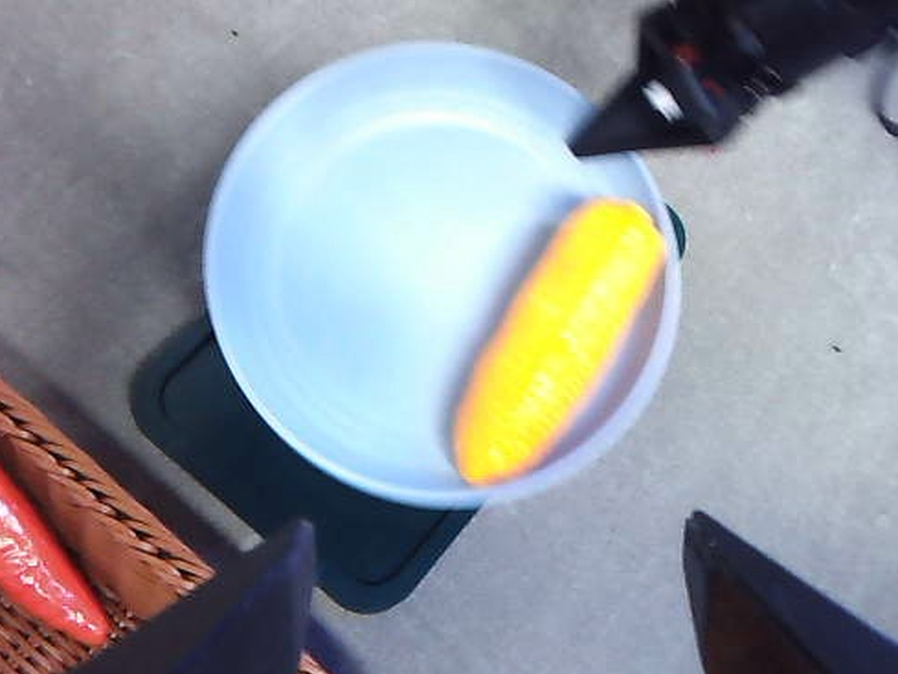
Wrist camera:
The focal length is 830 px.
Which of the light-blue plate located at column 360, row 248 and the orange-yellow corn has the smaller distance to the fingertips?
the orange-yellow corn
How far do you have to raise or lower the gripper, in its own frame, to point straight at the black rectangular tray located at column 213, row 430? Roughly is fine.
11 centimetres down
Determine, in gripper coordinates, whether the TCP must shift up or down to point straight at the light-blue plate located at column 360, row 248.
down
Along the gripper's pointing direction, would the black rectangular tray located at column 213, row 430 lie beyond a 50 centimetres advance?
no
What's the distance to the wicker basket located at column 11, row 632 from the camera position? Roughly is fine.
36 centimetres
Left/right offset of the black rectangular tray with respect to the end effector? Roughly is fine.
14 centimetres left
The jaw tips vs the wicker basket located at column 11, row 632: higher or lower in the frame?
higher
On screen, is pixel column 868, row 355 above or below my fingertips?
above
